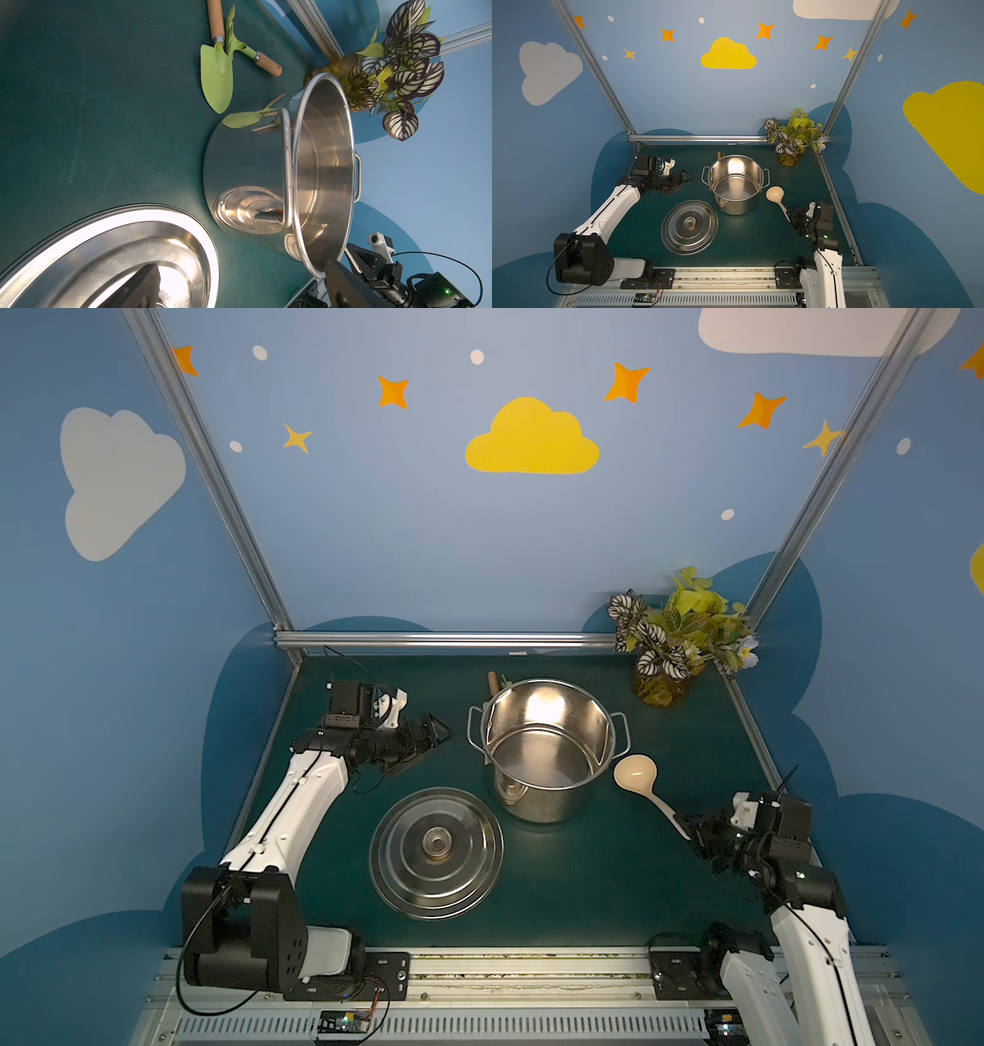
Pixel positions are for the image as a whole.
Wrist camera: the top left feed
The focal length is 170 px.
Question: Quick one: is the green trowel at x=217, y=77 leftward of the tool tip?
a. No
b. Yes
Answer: b

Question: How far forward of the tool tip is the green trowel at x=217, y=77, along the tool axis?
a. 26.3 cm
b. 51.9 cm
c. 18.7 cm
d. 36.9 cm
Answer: a

